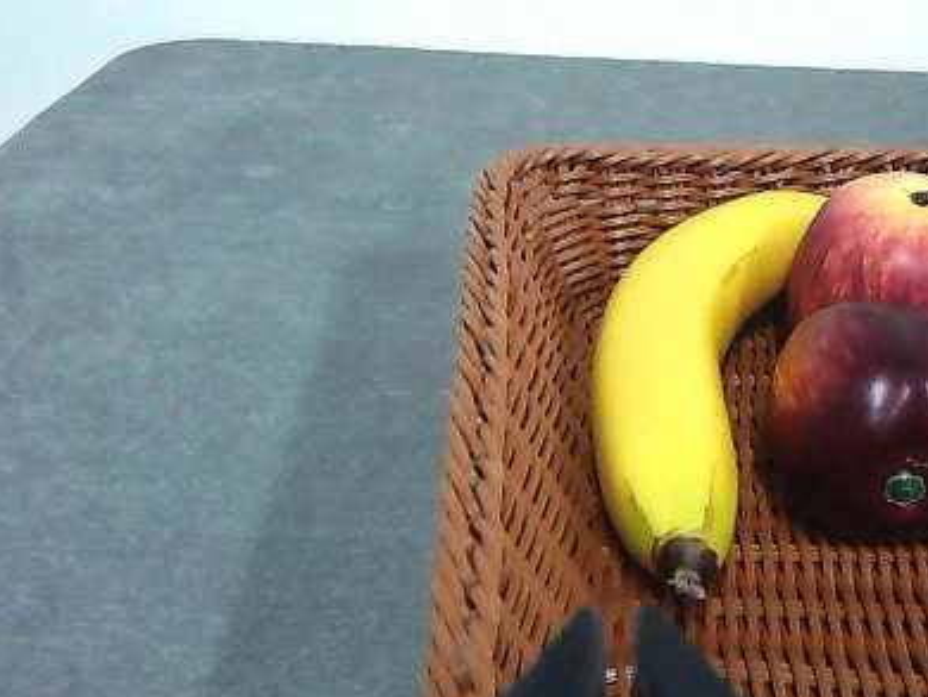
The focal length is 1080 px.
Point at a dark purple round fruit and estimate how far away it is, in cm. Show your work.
Location: (891, 424)
Edges: (889, 305), (889, 536)
Apparent size = 536 - 305 = 231 px
Actual size: about 6.1 cm
Distance from the camera = focal length * actual size / apparent size = 1080 * 6.1 / 231 = 28.5 cm
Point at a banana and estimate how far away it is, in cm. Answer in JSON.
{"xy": [705, 277], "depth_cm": 33.8}
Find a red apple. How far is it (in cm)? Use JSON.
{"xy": [895, 236], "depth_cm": 32.0}
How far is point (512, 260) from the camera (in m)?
0.330
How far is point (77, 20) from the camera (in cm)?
67.2
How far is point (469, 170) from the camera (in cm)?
52.9
